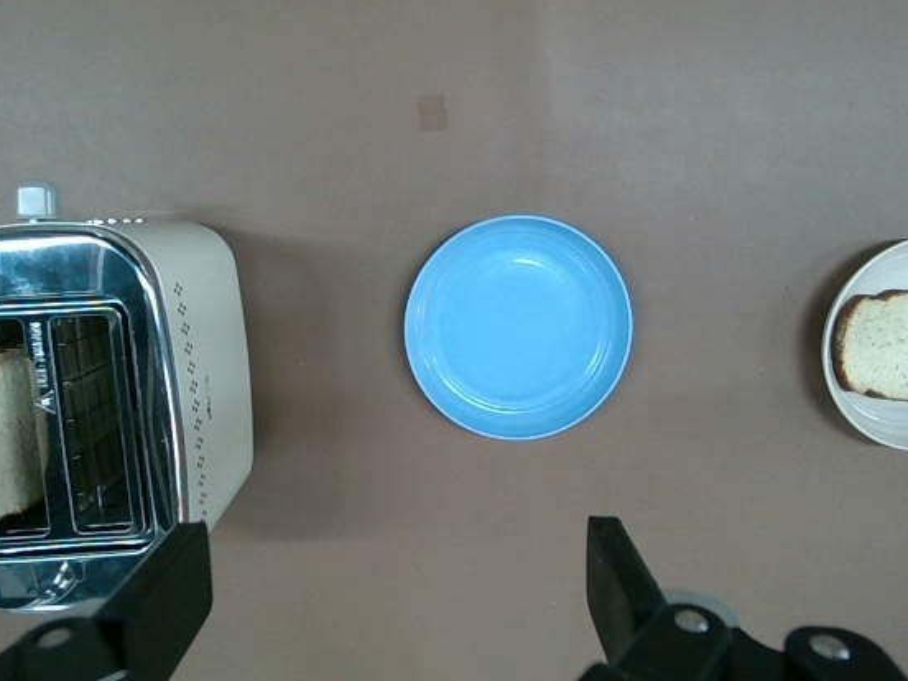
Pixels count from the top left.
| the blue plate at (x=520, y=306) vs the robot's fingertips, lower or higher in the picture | higher |
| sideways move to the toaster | left: 7.3 inches |
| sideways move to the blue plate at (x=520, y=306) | right: 3.1 inches |
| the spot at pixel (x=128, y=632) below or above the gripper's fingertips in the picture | below |
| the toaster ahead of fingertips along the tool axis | 8.8 inches |
